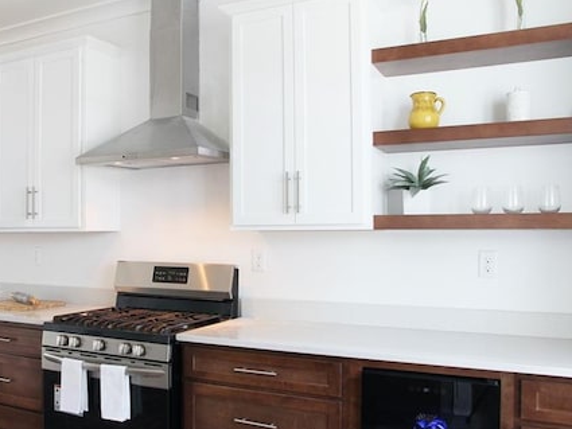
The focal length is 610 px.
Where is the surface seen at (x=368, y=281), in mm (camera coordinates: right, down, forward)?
(394, 327, 3006)

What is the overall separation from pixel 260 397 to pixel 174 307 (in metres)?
0.98

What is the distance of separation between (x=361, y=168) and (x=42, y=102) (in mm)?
2058

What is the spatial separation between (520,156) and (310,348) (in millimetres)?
1243

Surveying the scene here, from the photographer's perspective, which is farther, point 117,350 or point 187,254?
point 187,254

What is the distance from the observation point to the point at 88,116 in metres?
3.47

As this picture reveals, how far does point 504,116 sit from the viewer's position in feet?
9.12

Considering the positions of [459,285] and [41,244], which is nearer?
[459,285]

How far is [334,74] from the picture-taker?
2752 mm

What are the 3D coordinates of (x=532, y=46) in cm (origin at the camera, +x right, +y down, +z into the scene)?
(98, -67, 257)

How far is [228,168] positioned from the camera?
3.36m

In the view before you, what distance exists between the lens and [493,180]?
2.78 m

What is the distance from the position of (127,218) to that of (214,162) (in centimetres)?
78

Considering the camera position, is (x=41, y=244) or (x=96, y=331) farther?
(x=41, y=244)

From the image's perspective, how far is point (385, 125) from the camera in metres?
3.01

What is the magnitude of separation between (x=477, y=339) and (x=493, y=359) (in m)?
0.43

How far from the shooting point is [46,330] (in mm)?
2938

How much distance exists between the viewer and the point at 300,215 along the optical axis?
2.79 m

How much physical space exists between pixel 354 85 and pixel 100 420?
1.92 m

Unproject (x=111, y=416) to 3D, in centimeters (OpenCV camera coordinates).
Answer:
(-79, 92, 269)

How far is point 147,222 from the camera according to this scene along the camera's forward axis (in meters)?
3.60
